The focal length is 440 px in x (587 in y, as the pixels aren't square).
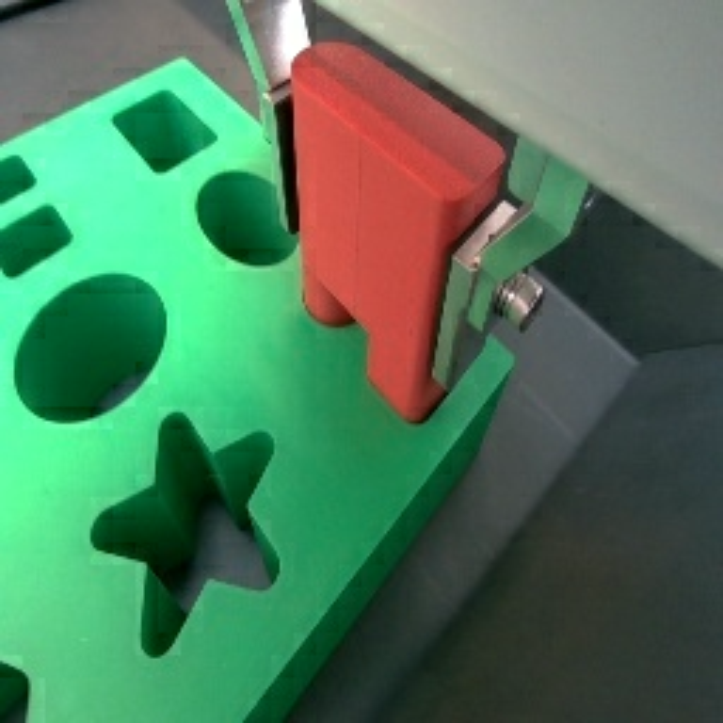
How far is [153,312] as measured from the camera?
0.18 meters

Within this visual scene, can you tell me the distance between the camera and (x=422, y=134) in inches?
4.30

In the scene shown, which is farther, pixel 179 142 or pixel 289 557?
pixel 179 142

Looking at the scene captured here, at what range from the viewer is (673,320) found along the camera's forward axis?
0.21 m

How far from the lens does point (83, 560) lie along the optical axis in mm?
121

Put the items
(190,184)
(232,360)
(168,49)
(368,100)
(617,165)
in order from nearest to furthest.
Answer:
1. (617,165)
2. (368,100)
3. (232,360)
4. (190,184)
5. (168,49)

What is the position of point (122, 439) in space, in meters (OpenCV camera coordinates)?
(-0.073, 0.019, 0.140)

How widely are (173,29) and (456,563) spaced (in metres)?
0.39

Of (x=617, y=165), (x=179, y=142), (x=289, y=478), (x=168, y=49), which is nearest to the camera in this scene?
(x=617, y=165)

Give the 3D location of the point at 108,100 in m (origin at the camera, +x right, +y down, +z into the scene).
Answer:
(-0.124, -0.099, 0.221)

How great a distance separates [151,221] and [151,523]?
9.7 cm

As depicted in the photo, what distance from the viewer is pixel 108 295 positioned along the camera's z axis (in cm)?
17.8

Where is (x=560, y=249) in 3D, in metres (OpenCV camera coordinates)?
(0.114, -0.046, 0.242)

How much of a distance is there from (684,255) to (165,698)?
241 mm

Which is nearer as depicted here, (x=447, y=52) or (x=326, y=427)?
(x=447, y=52)

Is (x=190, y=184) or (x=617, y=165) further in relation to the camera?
(x=190, y=184)

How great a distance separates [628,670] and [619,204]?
0.17 metres

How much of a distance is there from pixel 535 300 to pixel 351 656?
4.58 inches

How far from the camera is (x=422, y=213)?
10.4 cm

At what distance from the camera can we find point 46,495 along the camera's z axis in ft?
0.43

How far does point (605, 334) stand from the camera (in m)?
0.23

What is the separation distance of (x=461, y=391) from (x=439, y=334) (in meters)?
0.04

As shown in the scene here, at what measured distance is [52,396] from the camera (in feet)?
0.57
